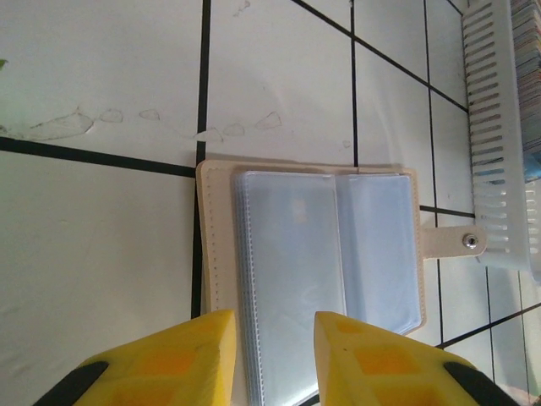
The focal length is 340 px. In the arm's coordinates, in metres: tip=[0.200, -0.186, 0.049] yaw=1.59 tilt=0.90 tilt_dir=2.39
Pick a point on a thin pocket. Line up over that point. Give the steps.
Thin pocket: pixel (287, 254)
Going straight down, the gripper lands at: (200, 307)
Error right in the image ≈ 0.034 m
Error up in the image ≈ 0.020 m
Image right, in the arm's axes = (cos(yaw), sin(yaw)) = (cos(1.59), sin(1.59)) = (-0.019, 1.000)
Image up, in the arm's axes = (-sin(yaw), cos(yaw)) = (-1.000, -0.019)
Move = error right × image right + error up × image up = 0.034 × (-0.019, 1.000) + 0.020 × (-1.000, -0.019) = (-0.021, 0.034) m
Goal = tip + move = (0.200, -0.186) + (-0.021, 0.034) = (0.179, -0.152) m
Length of the move = √((-0.021)² + 0.034²) = 0.040 m
Lined up to begin with (within 0.02 m)? 0.040 ≥ 0.02, so no
